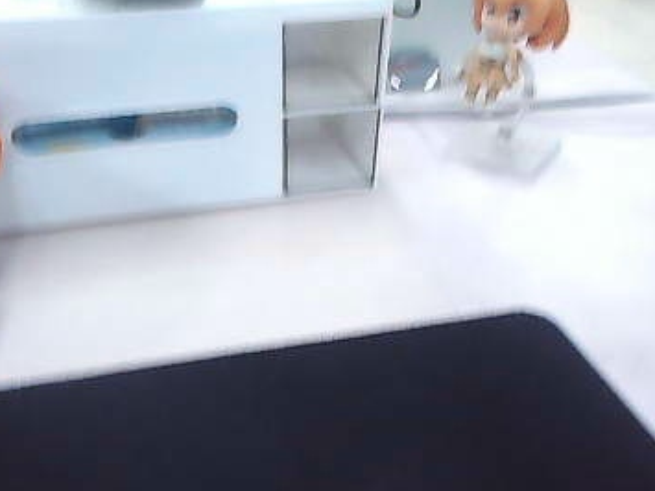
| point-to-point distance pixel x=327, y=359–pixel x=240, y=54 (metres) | 0.168 |
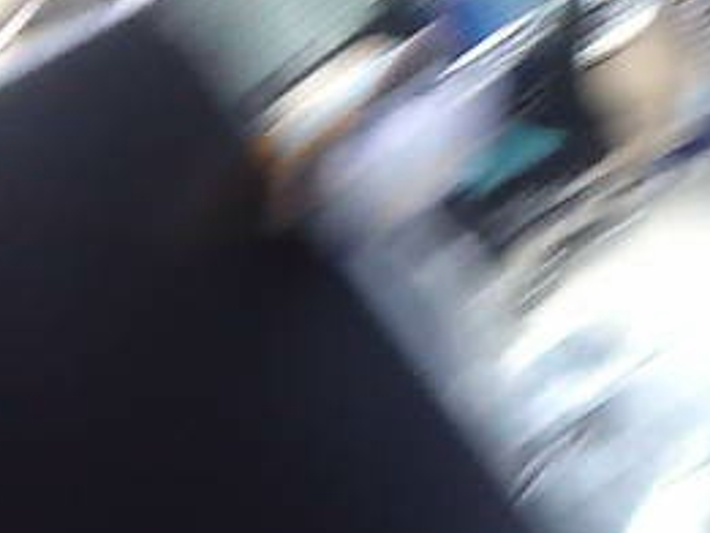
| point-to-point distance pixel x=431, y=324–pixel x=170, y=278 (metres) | 0.127 |
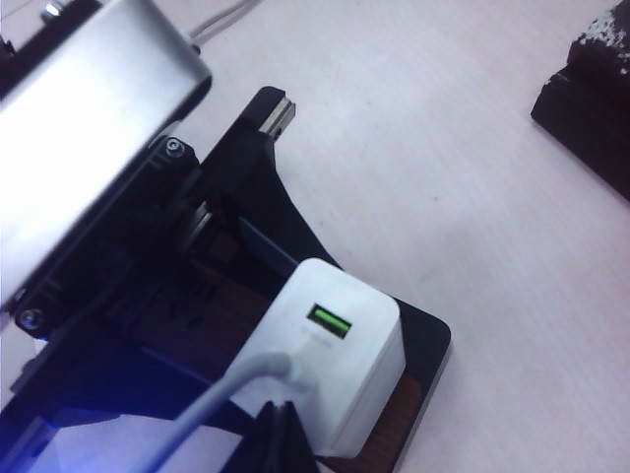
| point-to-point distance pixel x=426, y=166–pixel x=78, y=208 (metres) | 0.197 |
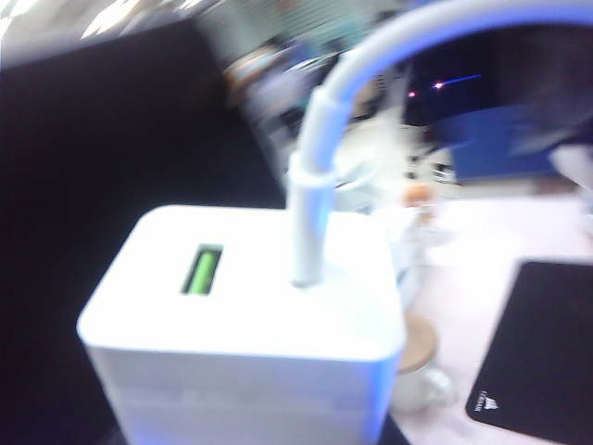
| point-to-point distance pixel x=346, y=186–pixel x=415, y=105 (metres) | 0.494 |
